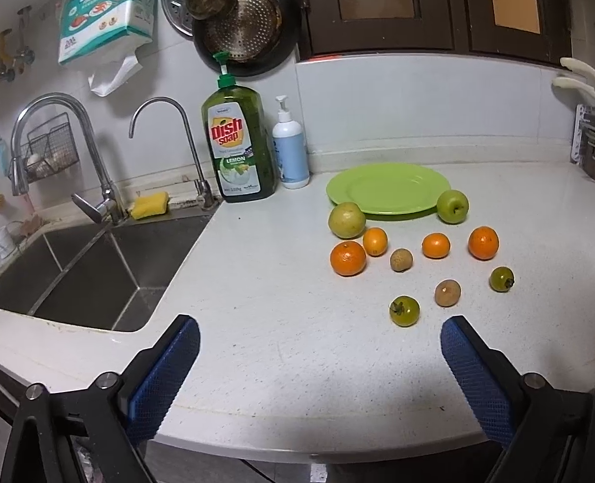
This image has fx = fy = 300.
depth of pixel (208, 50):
19.7 in
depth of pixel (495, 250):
12.2 in
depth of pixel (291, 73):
21.9 in
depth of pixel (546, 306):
9.4 in
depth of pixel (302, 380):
9.7 in
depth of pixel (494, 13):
17.8 in
